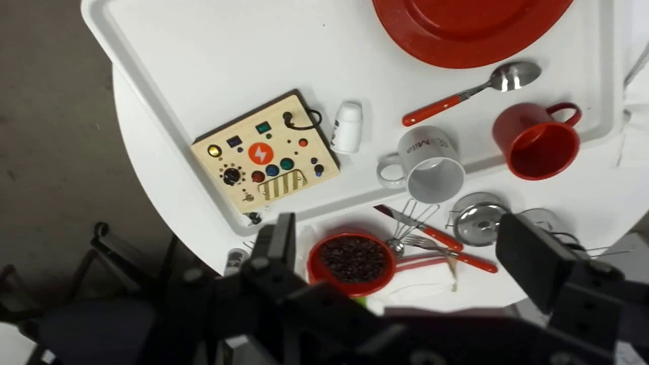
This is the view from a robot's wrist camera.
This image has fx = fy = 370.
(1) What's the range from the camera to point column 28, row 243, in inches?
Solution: 75.3 inches
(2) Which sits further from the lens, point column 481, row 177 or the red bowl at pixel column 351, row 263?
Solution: the red bowl at pixel column 351, row 263
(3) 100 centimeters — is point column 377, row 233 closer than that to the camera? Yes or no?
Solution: yes
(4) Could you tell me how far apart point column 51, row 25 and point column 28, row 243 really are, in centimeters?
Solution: 119.5 centimeters
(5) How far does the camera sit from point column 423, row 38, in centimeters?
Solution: 49.5 centimeters
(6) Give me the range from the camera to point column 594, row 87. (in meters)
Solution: 0.538 meters
